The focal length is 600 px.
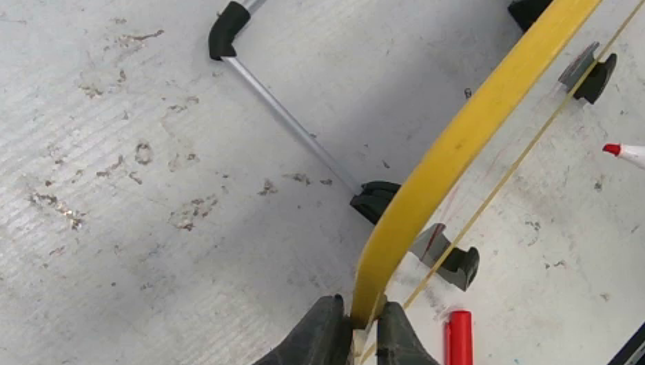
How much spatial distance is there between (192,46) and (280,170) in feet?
0.212

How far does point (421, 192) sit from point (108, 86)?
0.187 m

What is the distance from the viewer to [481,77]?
323 millimetres

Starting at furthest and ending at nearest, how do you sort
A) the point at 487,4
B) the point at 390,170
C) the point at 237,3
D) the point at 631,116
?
the point at 631,116 → the point at 487,4 → the point at 390,170 → the point at 237,3

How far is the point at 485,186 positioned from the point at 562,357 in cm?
11.8

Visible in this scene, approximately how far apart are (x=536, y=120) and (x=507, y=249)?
0.076m

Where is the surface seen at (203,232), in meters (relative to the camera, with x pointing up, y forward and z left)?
(-0.022, 0.266, 0.051)

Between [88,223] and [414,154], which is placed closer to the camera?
[88,223]

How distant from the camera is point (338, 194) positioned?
0.290 metres

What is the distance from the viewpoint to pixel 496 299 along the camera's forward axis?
0.321 metres

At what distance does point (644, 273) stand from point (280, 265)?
9.68 inches

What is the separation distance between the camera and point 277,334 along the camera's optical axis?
27.5 centimetres

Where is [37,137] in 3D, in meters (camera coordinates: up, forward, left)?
(0.017, 0.247, 0.110)

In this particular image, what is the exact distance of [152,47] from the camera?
26.4 centimetres

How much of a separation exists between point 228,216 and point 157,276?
0.039m

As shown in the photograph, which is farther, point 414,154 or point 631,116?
point 631,116

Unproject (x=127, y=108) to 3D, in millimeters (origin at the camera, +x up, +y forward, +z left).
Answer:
(30, 259, 79)

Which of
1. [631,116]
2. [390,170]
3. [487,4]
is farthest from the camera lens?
[631,116]

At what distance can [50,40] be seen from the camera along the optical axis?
25.0 cm

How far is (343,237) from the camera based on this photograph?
0.951ft

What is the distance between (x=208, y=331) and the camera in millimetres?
264

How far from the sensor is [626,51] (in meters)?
0.365

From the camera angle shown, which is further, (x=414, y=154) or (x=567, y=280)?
(x=567, y=280)
